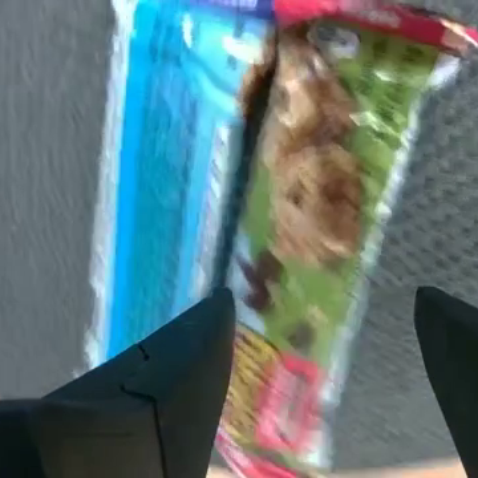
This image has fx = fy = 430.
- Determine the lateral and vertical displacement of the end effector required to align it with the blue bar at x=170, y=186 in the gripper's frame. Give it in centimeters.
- It's 4 centimeters to the left and 3 centimeters up.
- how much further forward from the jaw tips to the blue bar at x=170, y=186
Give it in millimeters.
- 7 millimeters ahead.
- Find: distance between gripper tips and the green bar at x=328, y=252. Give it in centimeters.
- Close to 2 centimeters.
